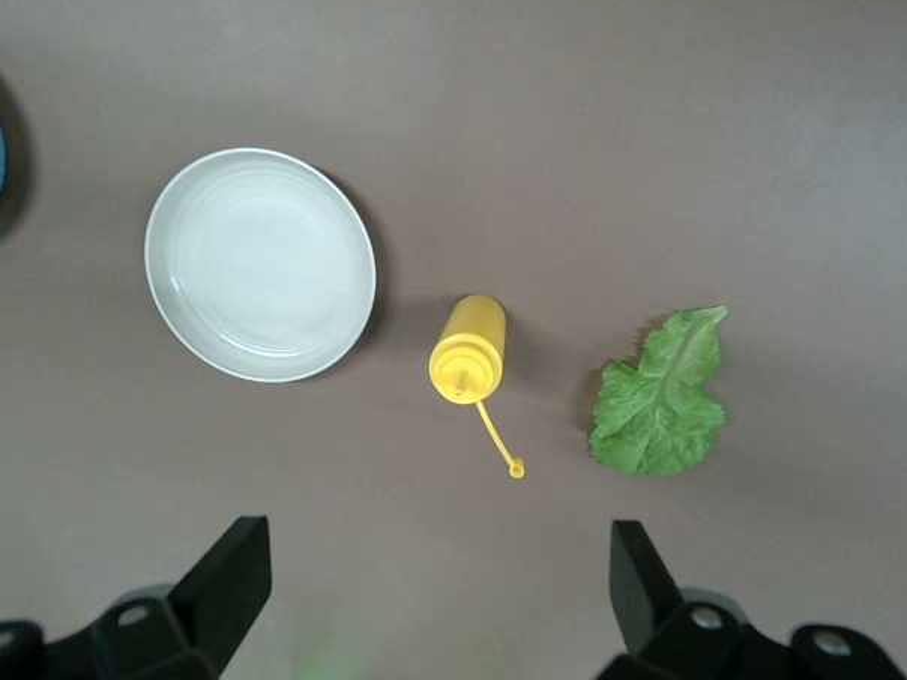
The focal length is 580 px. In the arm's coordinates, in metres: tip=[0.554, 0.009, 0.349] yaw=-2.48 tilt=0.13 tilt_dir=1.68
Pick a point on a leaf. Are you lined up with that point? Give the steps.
Leaf: at (655, 418)
Spot straight below the gripper: (488, 330)
Offset right in the image: about 0.138 m
Offset up in the image: about -0.099 m
Image right, in the arm's axes = (cos(yaw), sin(yaw)) = (cos(-2.48), sin(-2.48)) = (-0.789, -0.614)
Image up, in the arm's axes = (-sin(yaw), cos(yaw)) = (0.614, -0.789)
Move = offset right * image right + offset up * image up = 0.138 * (-0.789, -0.614) + (-0.099) * (0.614, -0.789) = (-0.170, -0.007) m
Goal = tip + move = (0.554, 0.009) + (-0.170, -0.007) = (0.384, 0.002) m
Length of the move = sqrt((-0.170)^2 + (-0.007)^2) = 0.170 m
Lined up (within 0.02 m)? 0.170 >= 0.02, so no
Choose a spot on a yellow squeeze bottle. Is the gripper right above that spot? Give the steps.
Yellow squeeze bottle: at (469, 350)
Spot straight below the gripper: (488, 330)
Offset right in the image: about -0.010 m
Offset up in the image: about -0.003 m
Image right, in the arm's axes = (cos(yaw), sin(yaw)) = (cos(-2.48), sin(-2.48)) = (-0.789, -0.614)
Image up, in the arm's axes = (-sin(yaw), cos(yaw)) = (0.614, -0.789)
Move = offset right * image right + offset up * image up = -0.010 * (-0.789, -0.614) + (-0.003) * (0.614, -0.789) = (0.006, 0.009) m
Goal = tip + move = (0.554, 0.009) + (0.006, 0.009) = (0.560, 0.018) m
Length of the move = sqrt(0.006^2 + 0.009^2) = 0.011 m
Lined up (within 0.02 m)? 0.011 < 0.02, so yes
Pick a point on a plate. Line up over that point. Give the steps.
Plate: at (259, 255)
Spot straight below the gripper: (488, 330)
Offset right in the image: about -0.205 m
Offset up in the image: about 0.042 m
Image right, in the arm's axes = (cos(yaw), sin(yaw)) = (cos(-2.48), sin(-2.48)) = (-0.789, -0.614)
Image up, in the arm's axes = (-sin(yaw), cos(yaw)) = (0.614, -0.789)
Move = offset right * image right + offset up * image up = -0.205 * (-0.789, -0.614) + 0.042 * (0.614, -0.789) = (0.188, 0.093) m
Goal = tip + move = (0.554, 0.009) + (0.188, 0.093) = (0.742, 0.102) m
Length of the move = sqrt(0.188^2 + 0.093^2) = 0.210 m
Lined up before the move (within 0.02 m)? 0.210 >= 0.02, so no
